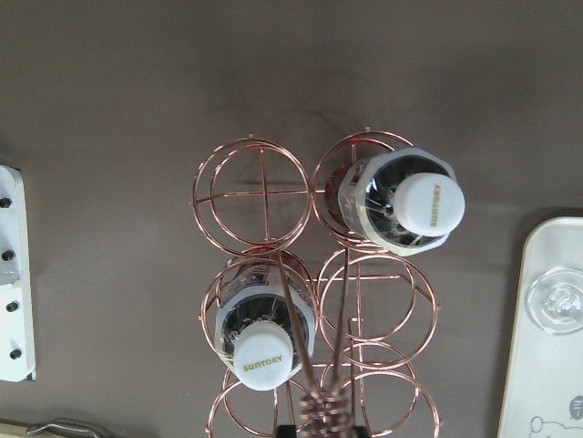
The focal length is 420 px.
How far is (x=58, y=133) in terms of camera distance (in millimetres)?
437

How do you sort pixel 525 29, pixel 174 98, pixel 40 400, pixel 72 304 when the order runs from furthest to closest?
pixel 40 400, pixel 72 304, pixel 174 98, pixel 525 29

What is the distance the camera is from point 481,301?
16.41 inches

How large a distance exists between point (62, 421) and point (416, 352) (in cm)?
42.9

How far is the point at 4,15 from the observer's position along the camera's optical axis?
0.419m

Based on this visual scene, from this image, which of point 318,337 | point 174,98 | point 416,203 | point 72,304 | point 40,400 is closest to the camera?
point 416,203

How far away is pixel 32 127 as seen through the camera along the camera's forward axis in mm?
439

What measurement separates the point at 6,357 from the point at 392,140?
0.490 meters

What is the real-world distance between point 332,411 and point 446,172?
5.38 inches

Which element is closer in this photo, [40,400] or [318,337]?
[318,337]

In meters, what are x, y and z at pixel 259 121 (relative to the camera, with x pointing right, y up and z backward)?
(-0.032, 0.096, -0.408)

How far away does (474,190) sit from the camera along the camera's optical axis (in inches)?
15.58

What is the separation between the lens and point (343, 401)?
0.569 ft

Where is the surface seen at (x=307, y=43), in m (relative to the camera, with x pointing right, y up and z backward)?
(0.014, 0.163, -0.387)

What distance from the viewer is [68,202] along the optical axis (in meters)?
0.451

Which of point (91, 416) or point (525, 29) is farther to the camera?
point (91, 416)

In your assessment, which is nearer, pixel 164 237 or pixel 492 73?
pixel 492 73

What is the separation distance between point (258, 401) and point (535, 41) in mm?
446

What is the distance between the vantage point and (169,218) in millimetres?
441

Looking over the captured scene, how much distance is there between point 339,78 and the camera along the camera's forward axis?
15.36 inches

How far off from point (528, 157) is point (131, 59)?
38.5 cm

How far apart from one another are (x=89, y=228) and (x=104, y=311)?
95 mm

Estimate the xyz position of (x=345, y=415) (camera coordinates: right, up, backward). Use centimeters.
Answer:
(2.2, -7.8, -17.0)
